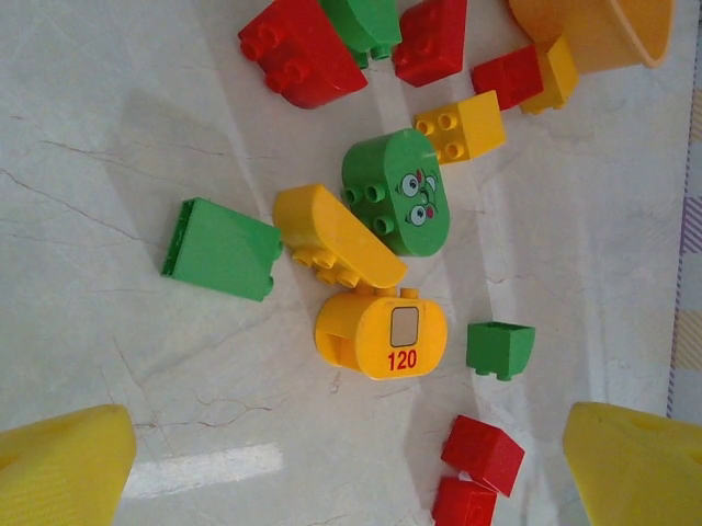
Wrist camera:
Query: In a camera frame with z pointing forward, is the z-offset from the small green brick near (501, 349) to the green block near (221, 250) positive or negative?
Result: negative
Query: Suppose a cable pulls the green block near (221, 250) and the small green brick near (501, 349) toward the lens at the same speed. Does the small green brick near (501, 349) arrive first?
Result: no
Query: Suppose you trimmed away the right half of the picture. Would most of the small green brick near (501, 349) remain?
Result: no
Query: Is 'go right' good advice for getting the gripper to the green block near (221, 250), judging by the camera view?
Result: no
